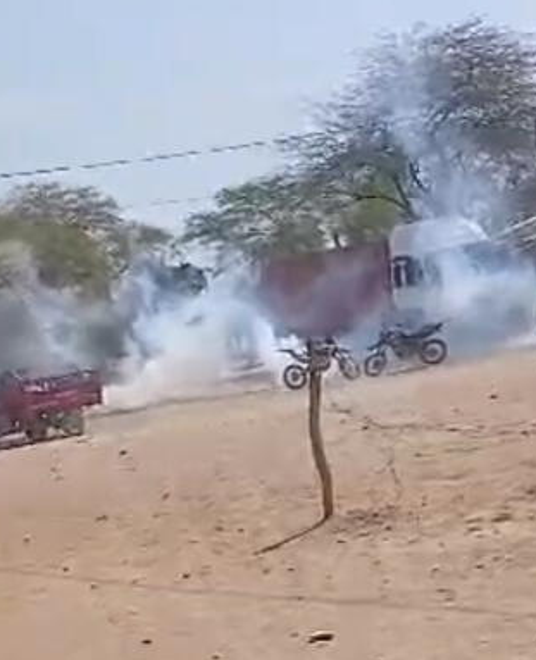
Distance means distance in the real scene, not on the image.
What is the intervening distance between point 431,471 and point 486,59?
35.1 metres

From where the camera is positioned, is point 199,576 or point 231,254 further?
point 231,254

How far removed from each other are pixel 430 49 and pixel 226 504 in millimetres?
35463

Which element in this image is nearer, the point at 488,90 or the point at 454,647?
the point at 454,647

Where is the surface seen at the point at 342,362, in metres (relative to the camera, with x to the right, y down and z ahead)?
(1.39, 0.61, 33.57)

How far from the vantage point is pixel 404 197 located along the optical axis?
159 feet

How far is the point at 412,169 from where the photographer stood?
48.5 metres

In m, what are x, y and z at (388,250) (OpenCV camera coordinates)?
(2.76, -1.81, 41.02)

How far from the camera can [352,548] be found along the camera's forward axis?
36.1 ft

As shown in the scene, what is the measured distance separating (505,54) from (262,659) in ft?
136

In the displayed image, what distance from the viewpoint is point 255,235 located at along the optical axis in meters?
51.1

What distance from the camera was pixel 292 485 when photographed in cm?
1455

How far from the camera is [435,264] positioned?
131ft

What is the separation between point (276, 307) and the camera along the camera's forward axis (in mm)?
43200

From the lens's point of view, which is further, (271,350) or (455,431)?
(271,350)

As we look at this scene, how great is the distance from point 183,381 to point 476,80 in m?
13.2

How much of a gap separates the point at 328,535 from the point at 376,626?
12.0ft

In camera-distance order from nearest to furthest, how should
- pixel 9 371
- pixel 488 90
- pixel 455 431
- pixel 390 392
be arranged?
pixel 455 431 < pixel 390 392 < pixel 9 371 < pixel 488 90

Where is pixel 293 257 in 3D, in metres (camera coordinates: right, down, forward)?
(0.64, -1.78, 44.23)

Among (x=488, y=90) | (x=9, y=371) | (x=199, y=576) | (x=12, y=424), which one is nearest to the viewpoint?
(x=199, y=576)

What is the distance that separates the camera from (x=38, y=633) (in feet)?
29.9

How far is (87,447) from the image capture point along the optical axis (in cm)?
2327

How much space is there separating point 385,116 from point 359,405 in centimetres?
2631
